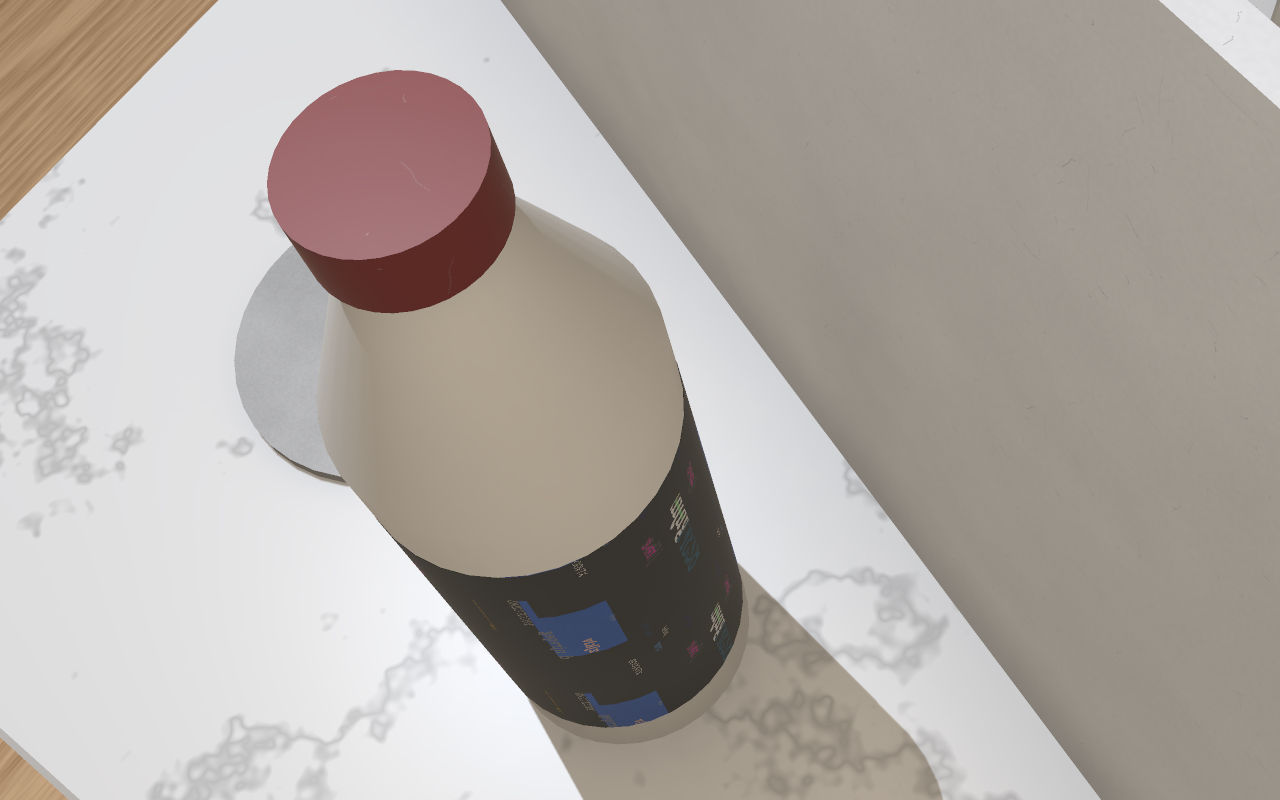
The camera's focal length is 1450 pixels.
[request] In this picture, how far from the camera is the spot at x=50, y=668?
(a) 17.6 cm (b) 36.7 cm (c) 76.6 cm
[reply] b
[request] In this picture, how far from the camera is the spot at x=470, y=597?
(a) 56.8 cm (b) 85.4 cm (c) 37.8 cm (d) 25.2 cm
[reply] d
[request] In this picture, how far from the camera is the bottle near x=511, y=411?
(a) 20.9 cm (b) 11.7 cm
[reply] a
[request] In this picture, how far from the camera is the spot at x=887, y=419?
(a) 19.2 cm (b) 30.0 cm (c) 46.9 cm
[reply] b
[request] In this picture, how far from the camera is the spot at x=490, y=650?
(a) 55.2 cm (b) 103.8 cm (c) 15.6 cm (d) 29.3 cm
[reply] d
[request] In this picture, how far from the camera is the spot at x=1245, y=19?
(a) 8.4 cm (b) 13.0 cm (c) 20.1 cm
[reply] b
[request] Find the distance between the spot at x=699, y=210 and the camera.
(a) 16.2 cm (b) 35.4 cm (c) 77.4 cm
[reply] b
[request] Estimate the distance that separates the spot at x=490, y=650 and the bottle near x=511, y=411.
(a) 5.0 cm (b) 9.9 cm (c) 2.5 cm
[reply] b
